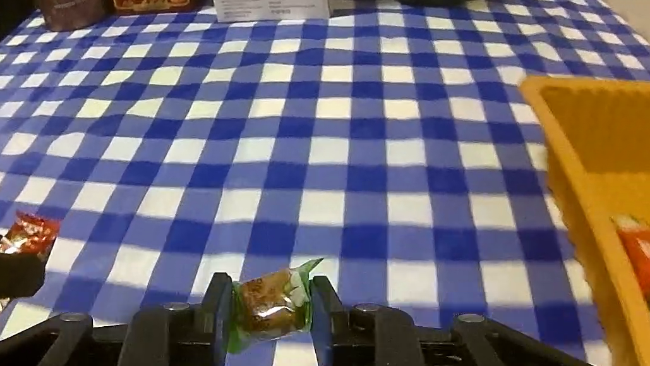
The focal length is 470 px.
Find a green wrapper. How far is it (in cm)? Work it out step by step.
Position in the image: (272, 305)
Edges: (266, 273), (284, 334)
Apparent span = √((284 - 266)² + (334 - 273)²) = 64 px
Physical span ≈ 2.0 cm
Distance from the camera = focal length × physical span / apparent span = 470 × 2.0 / 64 = 14.7 cm
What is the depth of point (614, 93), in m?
0.255
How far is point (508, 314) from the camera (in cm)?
22.1
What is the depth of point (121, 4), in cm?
57.2
